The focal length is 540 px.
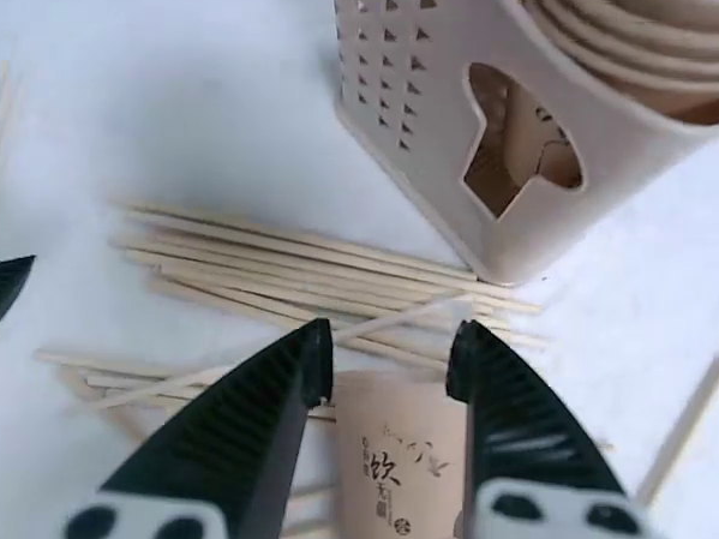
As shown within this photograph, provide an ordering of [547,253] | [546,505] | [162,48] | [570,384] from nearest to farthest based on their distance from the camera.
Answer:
[546,505] → [547,253] → [570,384] → [162,48]

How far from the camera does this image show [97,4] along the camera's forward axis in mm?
322

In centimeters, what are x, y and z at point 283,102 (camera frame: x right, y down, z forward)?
(-4.2, -9.3, 30.2)

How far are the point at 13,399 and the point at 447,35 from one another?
24.5 centimetres

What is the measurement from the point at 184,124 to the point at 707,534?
1.063 ft

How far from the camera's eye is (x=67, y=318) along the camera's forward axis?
0.265 meters

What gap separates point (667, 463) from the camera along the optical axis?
24.5 cm

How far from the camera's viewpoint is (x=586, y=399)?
25.4 cm

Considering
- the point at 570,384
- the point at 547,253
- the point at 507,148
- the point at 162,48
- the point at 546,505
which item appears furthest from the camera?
the point at 162,48

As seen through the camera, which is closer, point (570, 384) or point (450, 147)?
point (450, 147)

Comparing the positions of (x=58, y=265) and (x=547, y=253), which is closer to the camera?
(x=547, y=253)

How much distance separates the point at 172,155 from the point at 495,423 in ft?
0.813

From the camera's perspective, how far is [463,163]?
0.659ft

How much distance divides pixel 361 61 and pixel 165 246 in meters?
0.133

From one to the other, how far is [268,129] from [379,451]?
18.0 centimetres

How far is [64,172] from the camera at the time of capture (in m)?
0.288

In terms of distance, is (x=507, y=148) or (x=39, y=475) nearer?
(x=507, y=148)

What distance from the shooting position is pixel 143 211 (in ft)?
0.920

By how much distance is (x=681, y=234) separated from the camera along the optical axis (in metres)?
0.278

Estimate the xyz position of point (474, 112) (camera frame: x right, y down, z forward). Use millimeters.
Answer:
(37, -50, 172)

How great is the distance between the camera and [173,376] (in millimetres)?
257

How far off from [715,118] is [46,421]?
0.916ft

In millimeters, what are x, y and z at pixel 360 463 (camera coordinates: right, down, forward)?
(0, 78, 216)
